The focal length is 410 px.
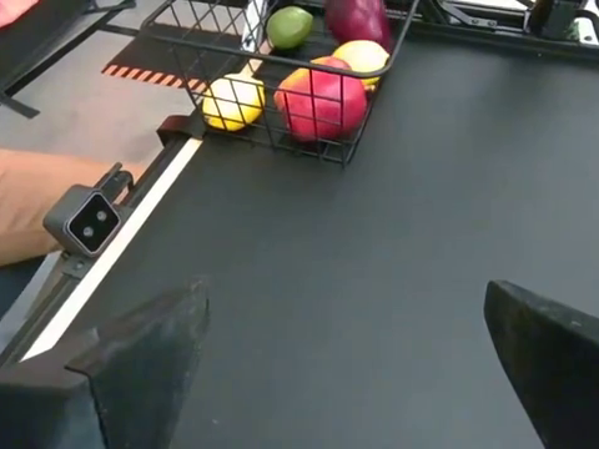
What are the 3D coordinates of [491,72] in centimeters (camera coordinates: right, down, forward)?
(23.8, -18.8, 48.7)

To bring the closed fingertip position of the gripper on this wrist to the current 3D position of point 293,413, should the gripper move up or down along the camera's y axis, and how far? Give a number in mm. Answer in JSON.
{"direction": "down", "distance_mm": 112}

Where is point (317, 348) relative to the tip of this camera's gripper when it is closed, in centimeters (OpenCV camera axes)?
(-0.1, 7.5, 19.5)

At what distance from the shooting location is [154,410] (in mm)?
78

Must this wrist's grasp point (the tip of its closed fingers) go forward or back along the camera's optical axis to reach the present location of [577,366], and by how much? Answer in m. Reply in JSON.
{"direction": "back", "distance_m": 0.036}

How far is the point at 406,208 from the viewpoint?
374mm

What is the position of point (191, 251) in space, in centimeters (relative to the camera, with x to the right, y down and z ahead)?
(-9.6, 2.4, 36.4)

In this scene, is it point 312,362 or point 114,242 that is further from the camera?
point 114,242

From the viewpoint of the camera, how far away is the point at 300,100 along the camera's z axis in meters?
0.383

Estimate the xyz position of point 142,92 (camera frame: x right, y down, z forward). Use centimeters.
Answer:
(-71.2, -60.0, 186.0)

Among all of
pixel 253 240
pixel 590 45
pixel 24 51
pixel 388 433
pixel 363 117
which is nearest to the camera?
pixel 388 433

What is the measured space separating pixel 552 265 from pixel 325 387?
216 millimetres

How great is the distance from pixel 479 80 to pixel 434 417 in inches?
15.54

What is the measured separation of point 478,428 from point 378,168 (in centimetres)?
24.4

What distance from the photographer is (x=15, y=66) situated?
194.2 centimetres

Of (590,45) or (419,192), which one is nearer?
(419,192)

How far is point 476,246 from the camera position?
1.131ft

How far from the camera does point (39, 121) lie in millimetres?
1772

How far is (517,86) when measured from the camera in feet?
1.537

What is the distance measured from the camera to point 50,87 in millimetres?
1922

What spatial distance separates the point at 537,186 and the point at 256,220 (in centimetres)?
27.2

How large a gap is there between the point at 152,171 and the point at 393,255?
10.38 inches

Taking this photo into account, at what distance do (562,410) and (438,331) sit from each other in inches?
9.40

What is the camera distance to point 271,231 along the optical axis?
0.370 m

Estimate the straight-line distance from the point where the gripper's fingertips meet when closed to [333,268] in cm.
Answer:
23.5

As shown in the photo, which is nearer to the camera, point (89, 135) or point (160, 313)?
point (160, 313)

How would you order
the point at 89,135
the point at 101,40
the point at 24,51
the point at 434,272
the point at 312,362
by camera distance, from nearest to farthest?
the point at 312,362 → the point at 434,272 → the point at 89,135 → the point at 24,51 → the point at 101,40
